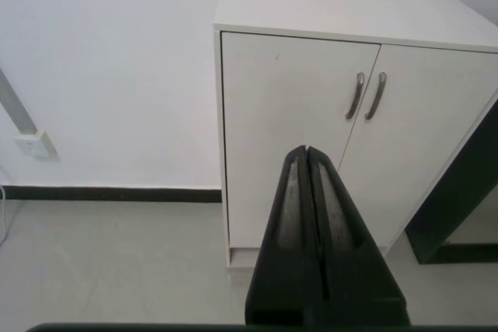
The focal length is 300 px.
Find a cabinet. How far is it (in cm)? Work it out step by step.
Position in the image: (358, 129)
Edge pixels: (219, 133), (476, 122)
Apparent span = √((476 - 219)² + (133 - 122)²) = 257 px
True span ≈ 57.0 cm
Depth = focal length × true span / apparent span = 300 × 57.0 / 257 = 66.5 cm
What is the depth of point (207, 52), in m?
0.82
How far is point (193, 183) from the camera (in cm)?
121.2
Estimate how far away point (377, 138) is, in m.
0.69
